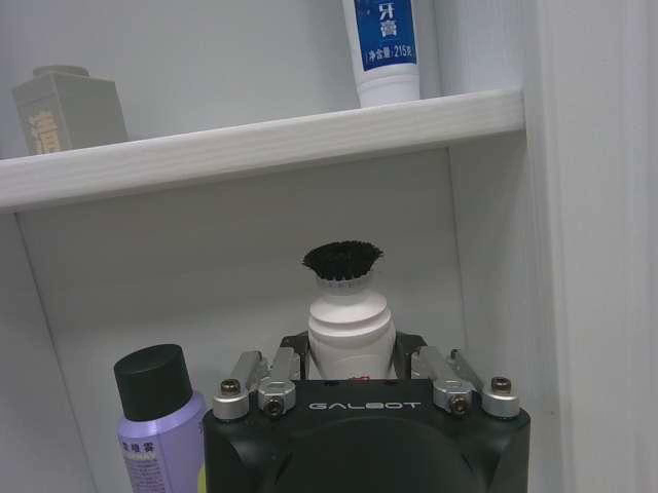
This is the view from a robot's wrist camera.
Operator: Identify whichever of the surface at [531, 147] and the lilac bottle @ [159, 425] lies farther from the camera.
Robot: The lilac bottle @ [159, 425] is further away.
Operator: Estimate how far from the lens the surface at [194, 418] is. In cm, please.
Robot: It's roughly 20.9 cm from the lens.
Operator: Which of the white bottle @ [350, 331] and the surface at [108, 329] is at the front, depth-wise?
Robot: The white bottle @ [350, 331], by the look of it.
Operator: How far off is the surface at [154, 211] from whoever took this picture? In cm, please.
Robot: The surface at [154, 211] sits about 24.9 cm away.
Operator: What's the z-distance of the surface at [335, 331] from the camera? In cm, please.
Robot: It's 17.5 cm away.
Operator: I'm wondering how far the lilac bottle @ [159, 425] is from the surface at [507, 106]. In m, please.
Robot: Around 0.218 m, point to point.
